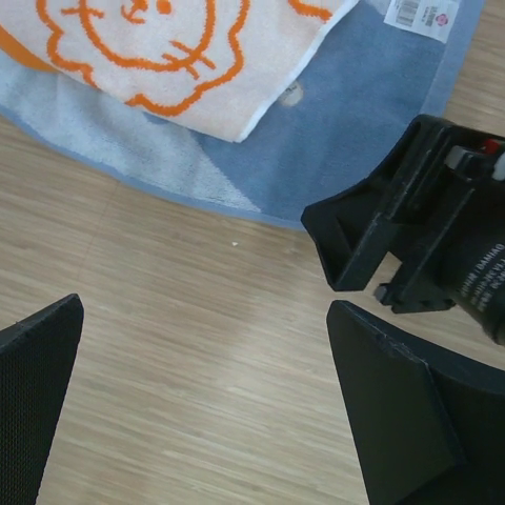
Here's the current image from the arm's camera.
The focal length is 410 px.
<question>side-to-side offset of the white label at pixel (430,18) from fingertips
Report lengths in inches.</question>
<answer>Right 6.5 inches</answer>
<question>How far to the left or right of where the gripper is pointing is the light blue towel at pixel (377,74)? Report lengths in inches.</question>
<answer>Right 4.9 inches</answer>
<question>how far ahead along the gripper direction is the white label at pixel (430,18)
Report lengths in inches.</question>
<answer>9.9 inches</answer>
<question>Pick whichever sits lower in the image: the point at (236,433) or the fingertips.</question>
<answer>The point at (236,433)</answer>
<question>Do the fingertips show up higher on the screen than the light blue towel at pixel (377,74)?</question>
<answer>No</answer>
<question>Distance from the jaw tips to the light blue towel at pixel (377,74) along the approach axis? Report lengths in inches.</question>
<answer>8.7 inches</answer>
